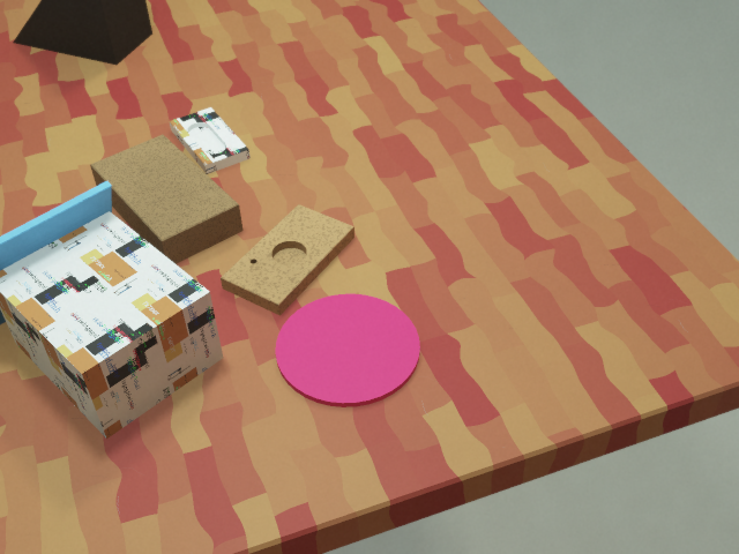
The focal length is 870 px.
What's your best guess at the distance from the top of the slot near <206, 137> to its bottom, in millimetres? about 4 millimeters
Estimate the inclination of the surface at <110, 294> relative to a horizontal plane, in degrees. about 0°
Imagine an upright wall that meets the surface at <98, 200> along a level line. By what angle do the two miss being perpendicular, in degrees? about 70°
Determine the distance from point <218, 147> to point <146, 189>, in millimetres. about 92 millimeters
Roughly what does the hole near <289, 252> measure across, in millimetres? about 24 millimeters
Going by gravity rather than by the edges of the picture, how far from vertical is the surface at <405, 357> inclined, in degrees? about 90°
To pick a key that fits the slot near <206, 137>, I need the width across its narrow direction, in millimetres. about 19 millimeters
